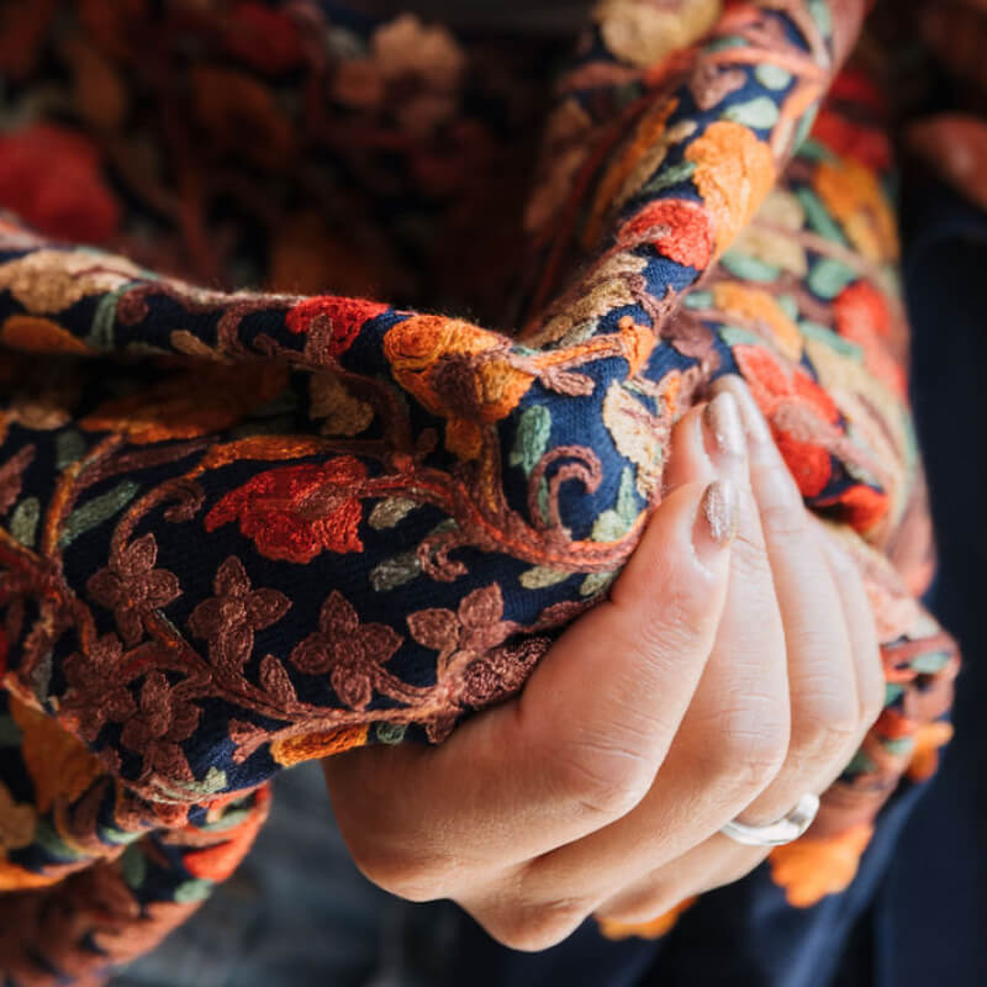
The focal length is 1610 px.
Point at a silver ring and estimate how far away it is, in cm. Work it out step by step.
Location: (777, 828)
Edge pixels: (732, 839), (818, 811)
Span in pixels = sqrt((818 - 732)^2 + (839 - 811)^2) = 90 px
Actual span: about 1.8 cm
Distance = focal length * actual span / span in pixels = 1610 * 1.8 / 90 = 32.2 cm
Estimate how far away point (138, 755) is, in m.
0.29
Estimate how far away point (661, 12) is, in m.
0.41
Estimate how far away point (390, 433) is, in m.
0.30
